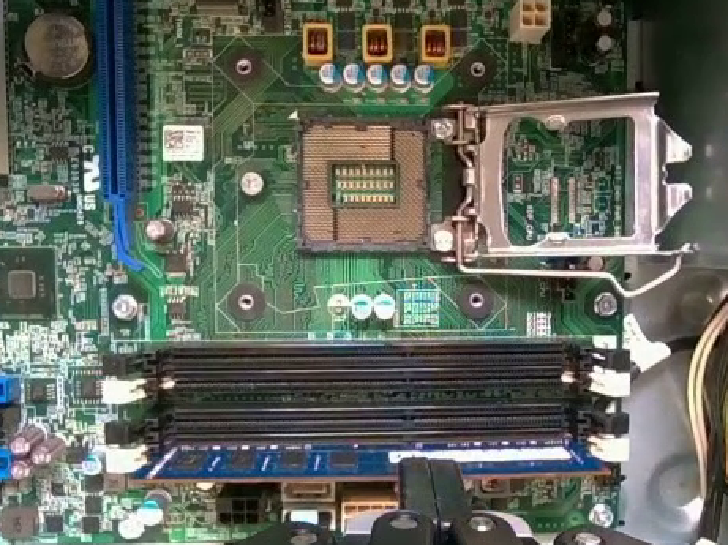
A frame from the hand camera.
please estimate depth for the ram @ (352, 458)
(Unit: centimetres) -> ~18.5 centimetres
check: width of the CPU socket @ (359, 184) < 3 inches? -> yes
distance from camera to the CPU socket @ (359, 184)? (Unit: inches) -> ~7.9 inches
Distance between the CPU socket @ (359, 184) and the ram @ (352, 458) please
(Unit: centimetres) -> ~8.6 centimetres
